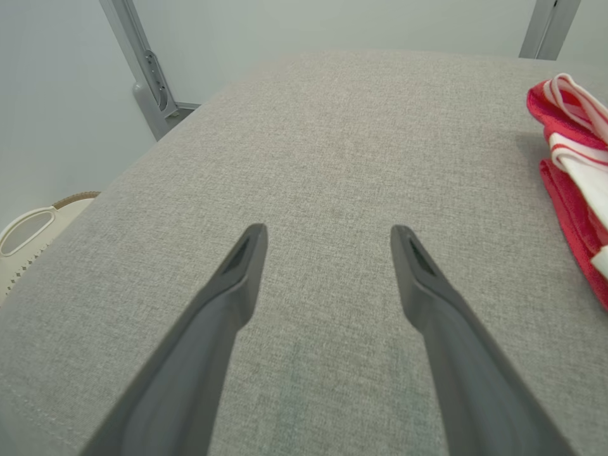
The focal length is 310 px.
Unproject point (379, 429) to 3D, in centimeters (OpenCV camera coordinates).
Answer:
(3.2, 8.4, 12.9)

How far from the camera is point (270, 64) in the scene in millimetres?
407

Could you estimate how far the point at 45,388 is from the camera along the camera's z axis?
168 millimetres

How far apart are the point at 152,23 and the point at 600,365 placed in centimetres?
109.1

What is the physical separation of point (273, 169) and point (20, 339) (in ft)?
0.627

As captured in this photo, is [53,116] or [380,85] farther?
[53,116]

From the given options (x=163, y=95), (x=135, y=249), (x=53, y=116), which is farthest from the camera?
(x=163, y=95)

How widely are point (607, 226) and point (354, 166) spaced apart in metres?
0.144

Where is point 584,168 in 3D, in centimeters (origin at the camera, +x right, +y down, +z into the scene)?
(15.0, -3.2, 15.3)

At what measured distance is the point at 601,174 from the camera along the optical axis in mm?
150

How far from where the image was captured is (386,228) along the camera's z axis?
0.601ft

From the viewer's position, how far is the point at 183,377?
0.063 metres

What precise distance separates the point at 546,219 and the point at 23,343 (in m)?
0.318

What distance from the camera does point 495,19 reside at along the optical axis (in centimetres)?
56.6

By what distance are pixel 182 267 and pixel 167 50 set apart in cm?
93.5

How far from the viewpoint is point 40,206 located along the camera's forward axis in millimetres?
557

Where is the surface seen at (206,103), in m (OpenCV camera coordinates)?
(-0.113, -0.146, 0.362)

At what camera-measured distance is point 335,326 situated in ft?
0.507

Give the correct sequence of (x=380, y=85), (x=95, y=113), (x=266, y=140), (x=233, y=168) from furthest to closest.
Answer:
1. (x=95, y=113)
2. (x=380, y=85)
3. (x=266, y=140)
4. (x=233, y=168)

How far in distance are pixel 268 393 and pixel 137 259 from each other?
11.7 cm

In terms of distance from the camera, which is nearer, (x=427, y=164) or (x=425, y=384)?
(x=425, y=384)

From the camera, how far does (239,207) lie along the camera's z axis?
21.2cm

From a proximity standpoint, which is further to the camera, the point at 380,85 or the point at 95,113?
the point at 95,113
